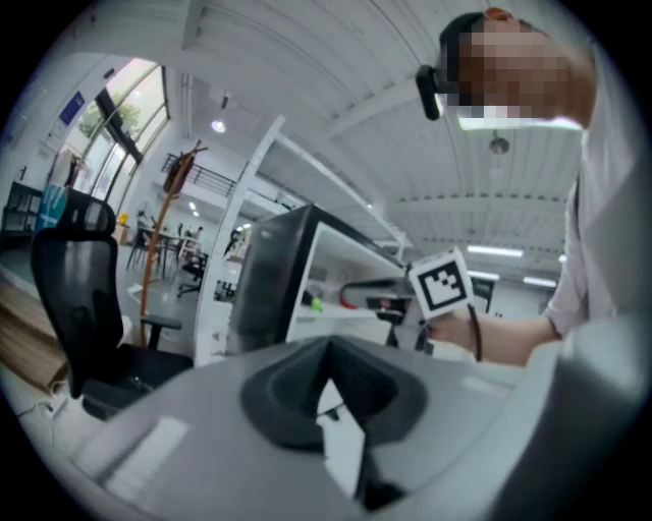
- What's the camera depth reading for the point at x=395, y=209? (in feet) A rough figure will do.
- Around 9 feet
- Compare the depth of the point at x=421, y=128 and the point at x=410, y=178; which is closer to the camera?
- The point at x=421, y=128
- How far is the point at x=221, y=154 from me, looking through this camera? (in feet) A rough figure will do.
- Around 13 feet
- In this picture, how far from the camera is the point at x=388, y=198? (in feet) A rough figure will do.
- Around 8 feet
